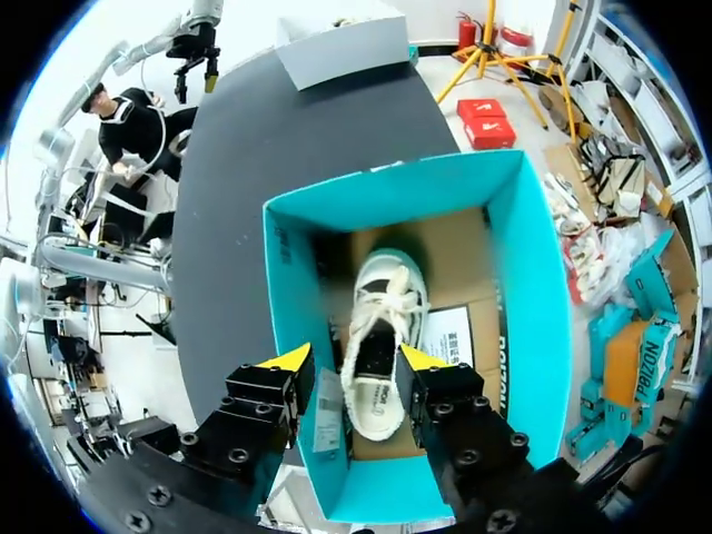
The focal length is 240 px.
The shoe near (378, 335) or point (458, 175), which one's closer?
Point (458, 175)
closest to cam between point (290, 324) and point (484, 107)?
Point (290, 324)
How far is point (270, 246) from where the picture was taken?
~9 inches
Does point (289, 288) fall at a range of less than 22 inches from the camera? Return a boolean.
True
Does point (277, 368) or point (156, 257) sit farther from the camera?
Point (156, 257)
how far is the shoe near (378, 335) from point (290, 324) in real life
~4 inches
Now find how far point (458, 175) is from point (156, 257).
~64 inches
